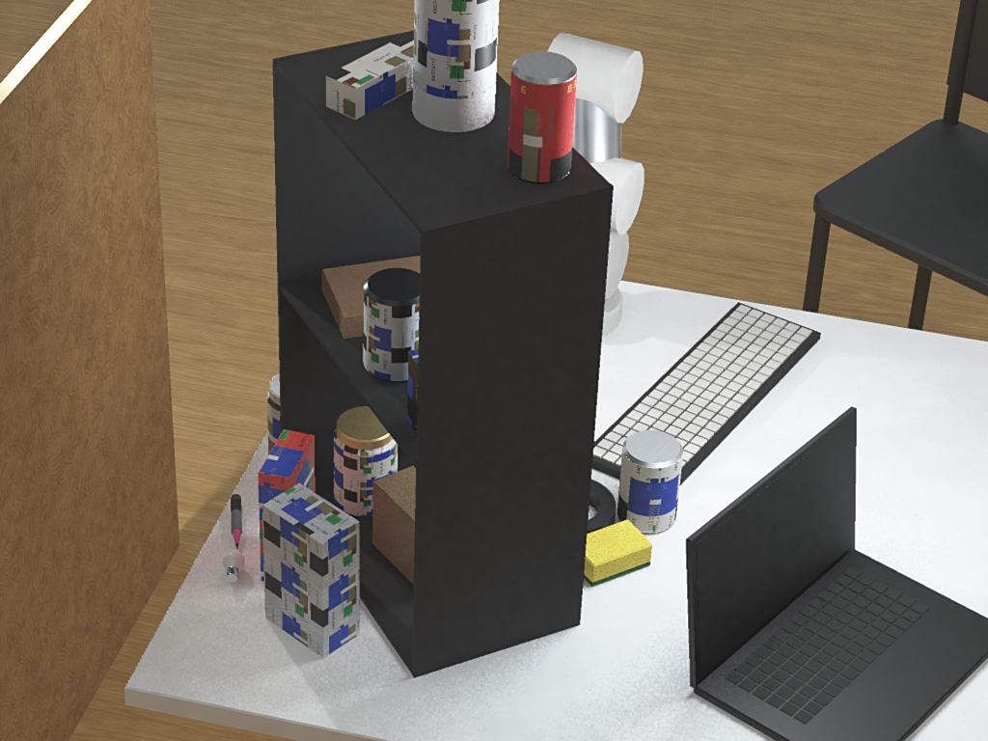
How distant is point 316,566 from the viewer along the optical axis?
2.613 metres

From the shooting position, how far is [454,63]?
2.428 metres

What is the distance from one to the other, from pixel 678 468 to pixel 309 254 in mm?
520

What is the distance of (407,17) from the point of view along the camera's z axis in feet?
17.845

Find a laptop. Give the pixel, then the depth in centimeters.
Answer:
(817,611), 276.4 centimeters

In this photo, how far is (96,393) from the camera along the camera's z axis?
11.010 feet

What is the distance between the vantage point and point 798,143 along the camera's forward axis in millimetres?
5030

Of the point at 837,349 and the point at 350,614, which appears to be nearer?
the point at 350,614

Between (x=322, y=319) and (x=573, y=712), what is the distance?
0.534 metres

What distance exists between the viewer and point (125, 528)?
3590 millimetres

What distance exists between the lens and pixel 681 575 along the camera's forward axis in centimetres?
282.7

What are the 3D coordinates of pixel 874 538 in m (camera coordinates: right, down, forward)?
(0.472, 0.209, 2.897)

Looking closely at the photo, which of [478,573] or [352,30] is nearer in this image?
[478,573]

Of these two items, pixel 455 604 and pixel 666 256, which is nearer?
pixel 455 604

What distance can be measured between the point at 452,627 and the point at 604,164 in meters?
0.691

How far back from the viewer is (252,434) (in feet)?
13.538

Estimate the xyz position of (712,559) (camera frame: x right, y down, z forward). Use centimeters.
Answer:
(24.3, 20.9, 259.6)

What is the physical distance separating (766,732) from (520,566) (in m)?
0.331

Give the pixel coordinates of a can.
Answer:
[541,117]
